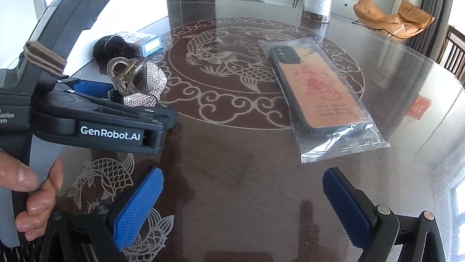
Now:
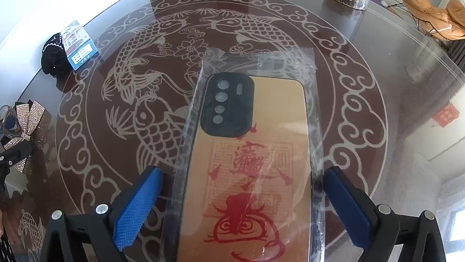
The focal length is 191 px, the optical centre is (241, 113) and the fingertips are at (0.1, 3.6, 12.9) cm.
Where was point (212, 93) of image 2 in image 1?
[277, 52]
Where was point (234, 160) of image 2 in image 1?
[301, 69]
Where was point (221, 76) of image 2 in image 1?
[277, 47]
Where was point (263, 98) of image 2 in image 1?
[299, 53]
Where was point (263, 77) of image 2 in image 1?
[295, 47]
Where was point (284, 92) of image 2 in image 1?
[308, 51]
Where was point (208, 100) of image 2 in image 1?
[276, 54]
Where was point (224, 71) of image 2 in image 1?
[274, 46]
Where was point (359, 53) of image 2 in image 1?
[332, 41]
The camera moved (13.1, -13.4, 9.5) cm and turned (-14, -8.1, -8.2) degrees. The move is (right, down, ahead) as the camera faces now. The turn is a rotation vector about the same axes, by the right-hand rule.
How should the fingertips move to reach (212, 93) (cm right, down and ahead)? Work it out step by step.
Match in image 1: (277, 52)
Lens distortion: small
Without the rotation = (277, 52) rotated by (14, 8.1, 8.2) degrees = (326, 0)
Parallax in x = 326 - 212 = 114 px
Pixels from centre = 326 - 241 = 85 px
Depth = (focal length * move right - pixels from centre * move ahead) / parallax = (191 * 13.1 - 85 * 9.5) / 114 = (2502.1 - 807.5) / 114 = 1694.6 / 114 = 14.9 cm
Right of the camera = (x - centre x) * depth / focal length = (212 - 241) * 14.9 / 191 = -2.3 cm
Down from the camera = (y - centre y) * depth / focal length = (93 - 113) * 14.9 / 191 = -1.6 cm
From the fingertips = (right, down, depth) - fingertips = (-2.3, -1.6, 14.9) - (0.1, 3.6, 12.9) = (-2.4, -5.2, 2.0) cm
Between the fingers? no
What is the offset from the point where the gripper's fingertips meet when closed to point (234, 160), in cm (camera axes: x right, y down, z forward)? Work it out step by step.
Match in image 1: (301, 69)
Lens distortion: small
Without the rotation = (301, 69) rotated by (14, 8.1, 8.2) degrees = (350, 24)
Parallax in y = 24 - 160 = -136 px
Pixels from centre = 24 - 113 = -89 px
Depth = (focal length * move down - pixels from centre * move ahead) / parallax = (191 * (-13.4) - (-89) * 9.5) / (-136) = (-2559.4 - (-845.5)) / (-136) = -1713.9 / (-136) = 12.6 cm
Right of the camera = (x - centre x) * depth / focal length = (234 - 241) * 12.6 / 191 = -0.5 cm
Down from the camera = (y - centre y) * depth / focal length = (160 - 113) * 12.6 / 191 = 3.1 cm
From the fingertips = (right, down, depth) - fingertips = (-0.5, 3.1, 12.6) - (0.1, 3.6, 12.9) = (-0.6, -0.5, -0.3) cm
Between the fingers? yes
